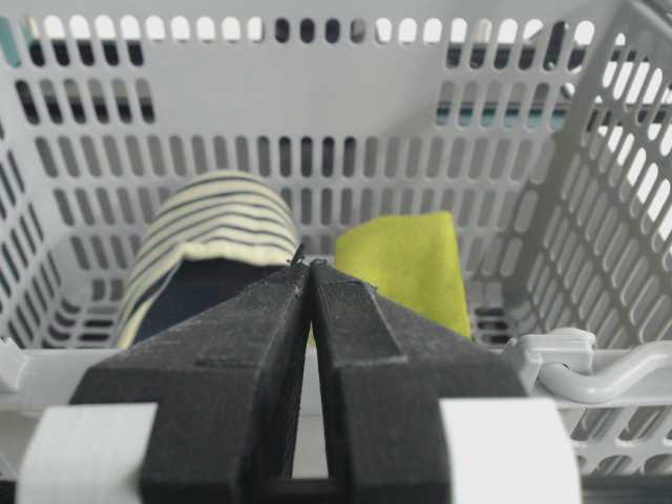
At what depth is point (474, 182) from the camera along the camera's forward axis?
0.487 m

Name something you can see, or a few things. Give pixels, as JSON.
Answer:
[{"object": "cloth", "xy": [404, 264]}]

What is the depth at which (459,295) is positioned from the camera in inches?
15.59

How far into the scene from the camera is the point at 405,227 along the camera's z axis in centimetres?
43.3

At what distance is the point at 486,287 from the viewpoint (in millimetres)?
545
